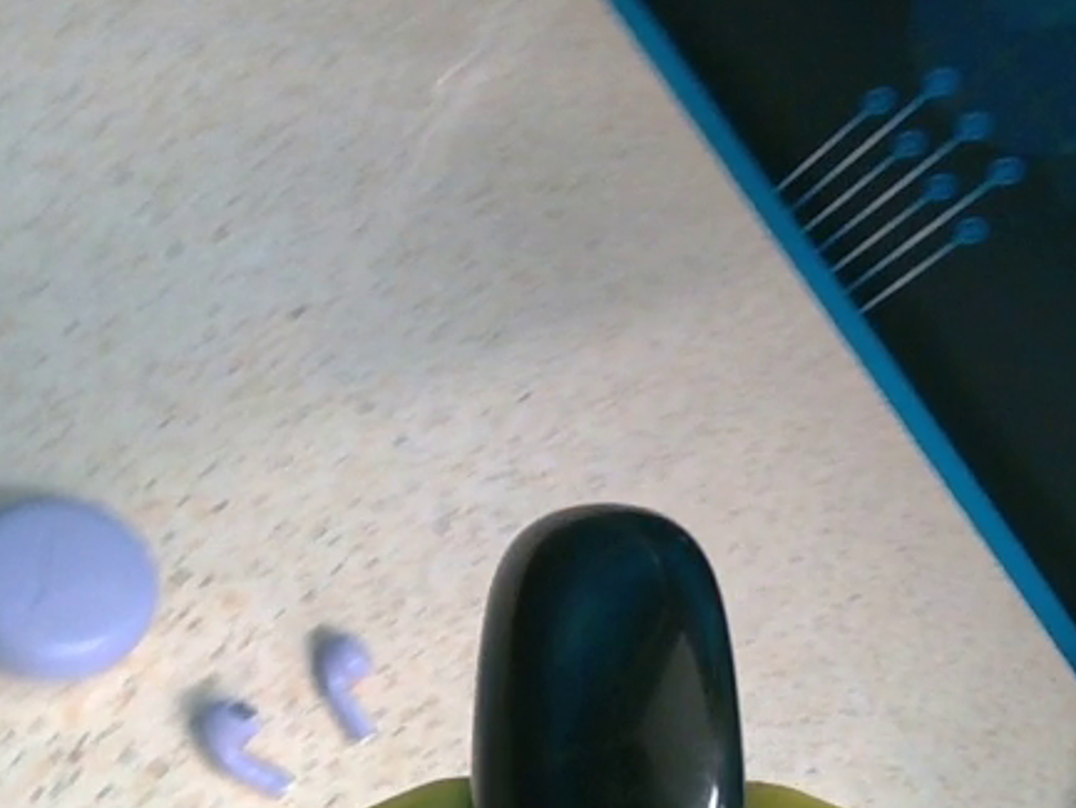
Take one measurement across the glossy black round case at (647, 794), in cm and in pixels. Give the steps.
Actual size ≈ 1.9 cm
Endpoints: (470, 794), (744, 794)
Size in the image = 744 - 470 = 274 px
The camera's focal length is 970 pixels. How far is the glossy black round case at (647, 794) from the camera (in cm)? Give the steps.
Depth = focal length × actual size / size in the image = 970 × 1.9 / 274 = 6.7 cm
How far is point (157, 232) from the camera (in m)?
0.337
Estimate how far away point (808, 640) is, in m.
0.467
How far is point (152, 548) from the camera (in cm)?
28.2
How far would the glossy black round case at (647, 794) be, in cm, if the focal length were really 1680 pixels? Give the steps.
Depth = focal length × actual size / size in the image = 1680 × 1.9 / 274 = 11.6 cm
